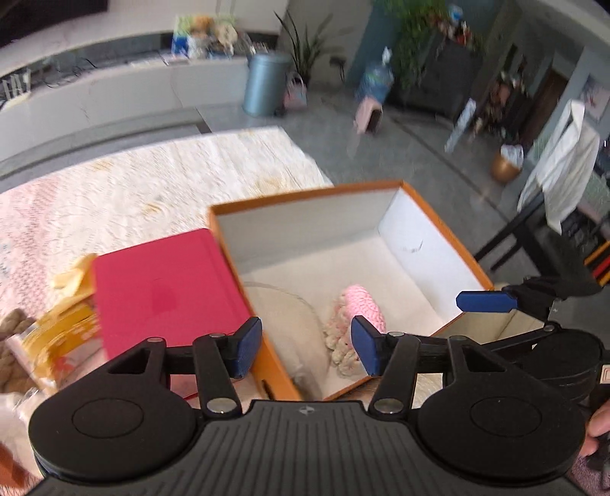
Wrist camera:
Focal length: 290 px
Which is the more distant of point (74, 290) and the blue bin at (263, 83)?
The blue bin at (263, 83)
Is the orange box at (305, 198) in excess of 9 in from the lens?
Yes
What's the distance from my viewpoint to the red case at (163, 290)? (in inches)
Roughly 7.5 in
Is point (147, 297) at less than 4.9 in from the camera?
No
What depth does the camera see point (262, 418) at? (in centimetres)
Roughly 5.6 cm
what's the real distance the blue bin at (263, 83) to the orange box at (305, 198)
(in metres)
Roughly 1.458 m
